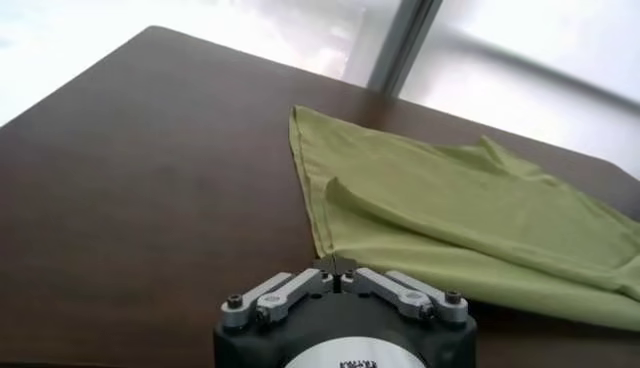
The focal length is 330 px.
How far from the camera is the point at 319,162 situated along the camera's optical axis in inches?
15.66

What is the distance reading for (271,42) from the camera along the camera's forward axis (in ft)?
2.597

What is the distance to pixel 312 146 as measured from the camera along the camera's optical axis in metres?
0.421

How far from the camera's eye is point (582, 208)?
54.1 cm

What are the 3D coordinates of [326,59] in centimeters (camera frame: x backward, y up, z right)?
(-83.3, 31.8, 1.3)

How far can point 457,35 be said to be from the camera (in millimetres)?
834

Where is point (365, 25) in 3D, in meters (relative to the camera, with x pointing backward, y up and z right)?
(-0.795, 0.387, 0.107)

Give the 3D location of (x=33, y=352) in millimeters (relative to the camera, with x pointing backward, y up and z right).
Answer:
(-170, -87, -150)

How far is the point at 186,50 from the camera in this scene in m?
0.555

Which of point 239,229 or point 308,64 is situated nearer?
point 239,229

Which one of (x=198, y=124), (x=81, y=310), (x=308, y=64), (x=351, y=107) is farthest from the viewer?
(x=308, y=64)

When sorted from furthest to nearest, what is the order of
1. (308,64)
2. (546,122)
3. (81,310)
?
(546,122) → (308,64) → (81,310)

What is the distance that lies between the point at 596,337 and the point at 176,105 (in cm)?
51.9

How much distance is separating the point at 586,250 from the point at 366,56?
627mm

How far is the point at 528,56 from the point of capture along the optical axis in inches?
34.74

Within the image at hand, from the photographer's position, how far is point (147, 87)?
1.371ft

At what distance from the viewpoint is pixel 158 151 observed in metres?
0.328

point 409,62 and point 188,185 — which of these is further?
point 409,62

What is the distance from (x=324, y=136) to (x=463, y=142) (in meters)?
0.321

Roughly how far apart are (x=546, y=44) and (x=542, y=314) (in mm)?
840

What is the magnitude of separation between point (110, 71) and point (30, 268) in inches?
12.22

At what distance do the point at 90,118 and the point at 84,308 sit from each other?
0.221 metres
